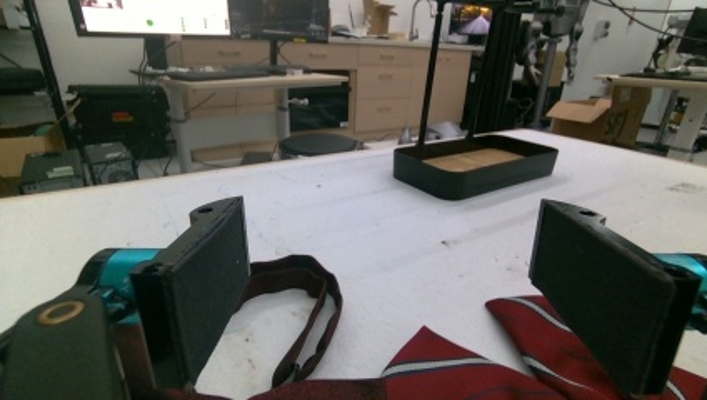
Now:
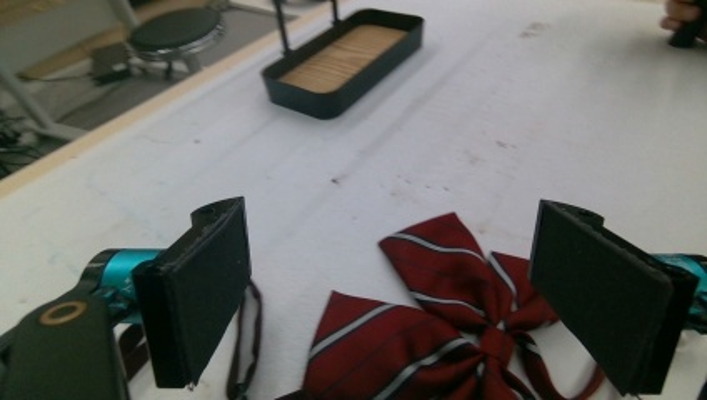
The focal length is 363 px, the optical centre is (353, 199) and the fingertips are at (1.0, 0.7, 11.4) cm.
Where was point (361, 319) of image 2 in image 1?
[449, 361]
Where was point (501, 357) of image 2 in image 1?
out of view
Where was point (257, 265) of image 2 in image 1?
[346, 284]
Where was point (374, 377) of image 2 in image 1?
out of view
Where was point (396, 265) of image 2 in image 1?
[507, 327]
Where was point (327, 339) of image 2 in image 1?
[406, 365]
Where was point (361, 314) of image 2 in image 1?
[451, 357]
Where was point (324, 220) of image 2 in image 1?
[426, 269]
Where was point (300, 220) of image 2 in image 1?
[401, 262]
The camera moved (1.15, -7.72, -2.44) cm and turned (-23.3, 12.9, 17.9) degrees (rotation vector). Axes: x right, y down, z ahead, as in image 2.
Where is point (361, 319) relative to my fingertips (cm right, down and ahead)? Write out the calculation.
Same point in image 1: (449, 361)
Lens distortion: small
Without the rotation = (449, 361) rotated by (23.3, -12.9, -17.9) degrees = (380, 182)
Disparity in y = 182 - 319 = -137 px
Pixels from centre = 182 - 199 = -17 px
Depth = (focal length * move down - pixels from centre * move ahead) / disparity = (363 * (-7.72) - (-17) * (-2.44)) / (-137) = (-2802.36 - 41.48) / (-137) = -2843.84 / (-137) = 20.8 cm
Right of the camera = (x - centre x) * depth / focal length = (361 - 353) * 20.8 / 363 = 0.5 cm
Down from the camera = (y - centre y) * depth / focal length = (319 - 199) * 20.8 / 363 = 6.9 cm
From the fingertips = (right, down, depth) - fingertips = (0.5, 6.9, 20.8) - (1.0, 0.7, 11.4) = (-0.5, 6.2, 9.4) cm
Between the fingers? no
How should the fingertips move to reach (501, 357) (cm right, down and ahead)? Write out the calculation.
Same point in image 1: out of view, so can't triangulate
Estimated depth ~ 17.6 cm
Right of the camera = (x - centre x) * depth / focal length = (501 - 353) * 17.6 / 363 = 7.2 cm
Down from the camera = (y - centre y) * depth / focal length = (357 - 199) * 17.6 / 363 = 7.7 cm
From the fingertips = (right, down, depth) - fingertips = (7.2, 7.7, 17.6) - (1.0, 0.7, 11.4) = (6.2, 7.0, 6.2) cm
Between the fingers? no
